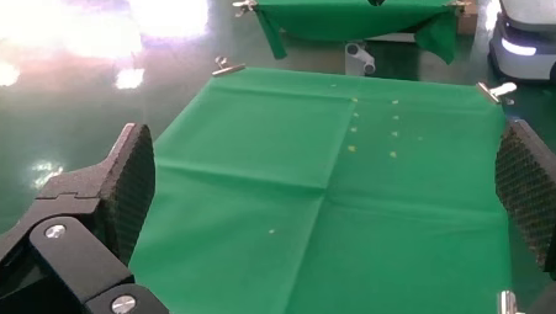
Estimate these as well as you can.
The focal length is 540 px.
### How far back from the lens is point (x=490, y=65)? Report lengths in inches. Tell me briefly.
Point (x=490, y=65) appears at a camera distance of 85.3 inches.

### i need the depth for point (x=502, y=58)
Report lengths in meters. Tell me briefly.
The z-distance from the camera to point (x=502, y=58) is 2.027 meters.

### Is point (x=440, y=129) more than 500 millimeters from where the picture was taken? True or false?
true

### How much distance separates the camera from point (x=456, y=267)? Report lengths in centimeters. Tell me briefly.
Point (x=456, y=267) is at a depth of 69.2 centimeters.

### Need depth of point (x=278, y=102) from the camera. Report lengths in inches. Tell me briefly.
Looking through the camera, point (x=278, y=102) is about 38.7 inches away.

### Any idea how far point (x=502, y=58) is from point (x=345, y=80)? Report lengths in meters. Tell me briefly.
As the crow flies, point (x=502, y=58) to point (x=345, y=80) is 1.248 meters.

